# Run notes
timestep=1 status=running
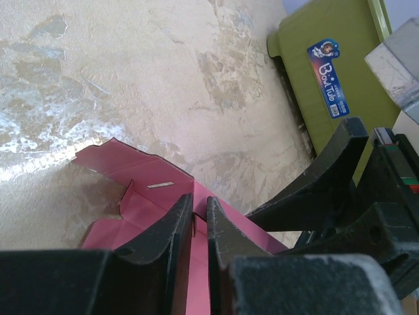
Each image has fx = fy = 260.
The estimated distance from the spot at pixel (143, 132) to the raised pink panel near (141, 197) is 5.8 cm.
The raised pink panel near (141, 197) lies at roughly 20.7 cm from the camera.
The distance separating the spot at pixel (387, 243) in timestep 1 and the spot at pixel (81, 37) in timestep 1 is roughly 24.5 cm.
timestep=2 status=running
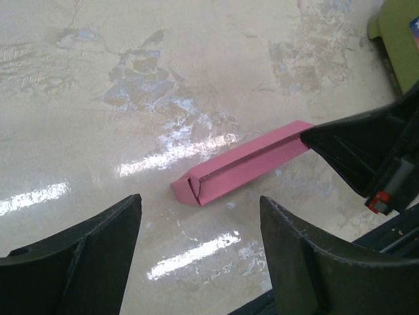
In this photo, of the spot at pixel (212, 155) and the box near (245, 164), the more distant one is the spot at pixel (212, 155).
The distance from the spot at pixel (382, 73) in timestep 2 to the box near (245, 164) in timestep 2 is 35.0 cm.
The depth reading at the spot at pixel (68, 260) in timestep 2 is 7.3 cm.
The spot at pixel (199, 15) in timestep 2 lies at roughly 33.5 cm from the camera.
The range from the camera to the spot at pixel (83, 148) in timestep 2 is 26.3 cm.
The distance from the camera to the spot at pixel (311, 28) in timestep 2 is 39.2 cm.
